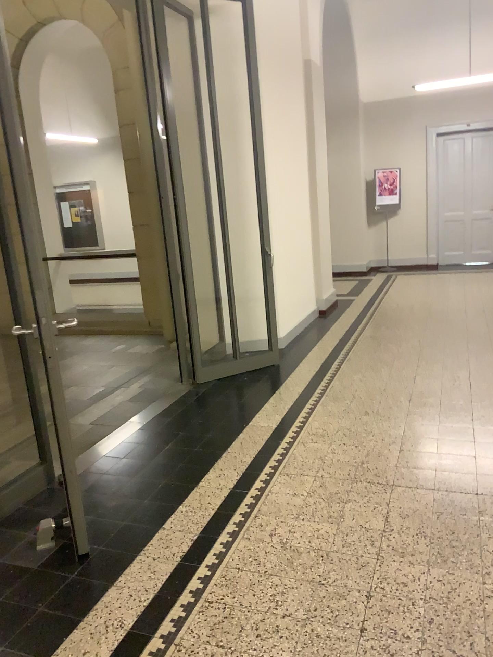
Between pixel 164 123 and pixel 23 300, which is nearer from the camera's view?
pixel 23 300

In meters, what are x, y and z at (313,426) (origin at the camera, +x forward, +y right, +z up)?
(3.60, 0.45, -0.69)

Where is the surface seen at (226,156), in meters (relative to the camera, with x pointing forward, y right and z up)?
(4.52, -0.16, 1.36)

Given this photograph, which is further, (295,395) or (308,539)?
(295,395)

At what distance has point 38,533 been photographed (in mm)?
2531

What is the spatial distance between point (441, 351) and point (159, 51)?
340 cm

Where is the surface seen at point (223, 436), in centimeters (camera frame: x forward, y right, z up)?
(358, -14, -75)

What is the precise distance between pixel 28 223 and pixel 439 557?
2.57 metres

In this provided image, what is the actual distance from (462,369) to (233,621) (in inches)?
120

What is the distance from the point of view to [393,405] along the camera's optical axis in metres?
3.81

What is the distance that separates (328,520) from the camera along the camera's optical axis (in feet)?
8.30

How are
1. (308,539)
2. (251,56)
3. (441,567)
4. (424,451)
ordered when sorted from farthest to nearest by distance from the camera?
(251,56)
(424,451)
(308,539)
(441,567)

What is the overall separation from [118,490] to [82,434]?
35.3 inches

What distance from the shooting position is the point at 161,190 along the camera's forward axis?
4301 mm

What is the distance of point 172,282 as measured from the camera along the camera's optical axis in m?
4.52

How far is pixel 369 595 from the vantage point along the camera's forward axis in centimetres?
205

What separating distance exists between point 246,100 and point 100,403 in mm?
2729

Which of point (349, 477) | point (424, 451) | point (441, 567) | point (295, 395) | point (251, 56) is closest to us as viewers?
point (441, 567)

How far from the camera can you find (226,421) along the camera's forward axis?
150 inches

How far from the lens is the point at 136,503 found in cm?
282

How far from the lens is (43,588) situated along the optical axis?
2.24 m

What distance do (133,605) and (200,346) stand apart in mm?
2896

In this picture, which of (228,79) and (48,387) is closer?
(48,387)
